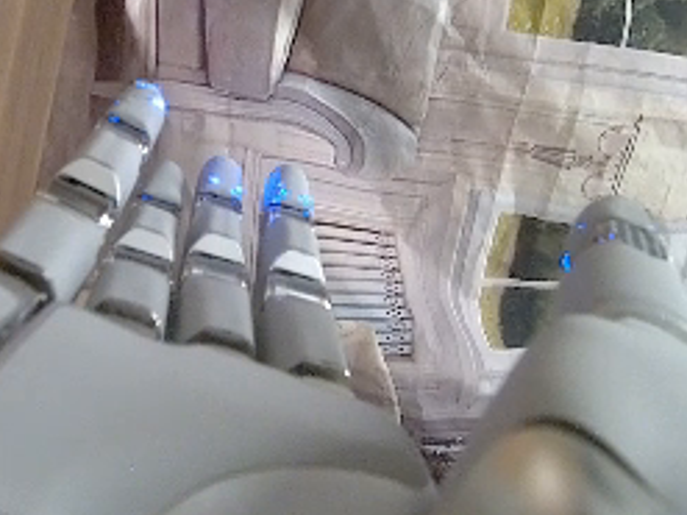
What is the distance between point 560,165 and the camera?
717mm

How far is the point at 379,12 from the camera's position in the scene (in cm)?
65.2

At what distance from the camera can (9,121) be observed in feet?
1.480

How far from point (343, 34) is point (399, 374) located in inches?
13.78

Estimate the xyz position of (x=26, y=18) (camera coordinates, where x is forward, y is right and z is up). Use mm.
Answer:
(434, -242, 168)

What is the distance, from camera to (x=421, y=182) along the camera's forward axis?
2.391 ft

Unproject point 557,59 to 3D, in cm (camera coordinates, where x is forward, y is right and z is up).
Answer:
(66.9, 22.3, 19.6)

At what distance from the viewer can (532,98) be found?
0.683 meters

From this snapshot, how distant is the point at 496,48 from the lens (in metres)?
0.664

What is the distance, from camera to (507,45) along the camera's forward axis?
663 mm

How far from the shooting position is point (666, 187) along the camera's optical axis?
29.17 inches

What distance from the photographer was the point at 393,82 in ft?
2.238

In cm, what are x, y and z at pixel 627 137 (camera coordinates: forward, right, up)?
(70.4, 30.5, 12.4)
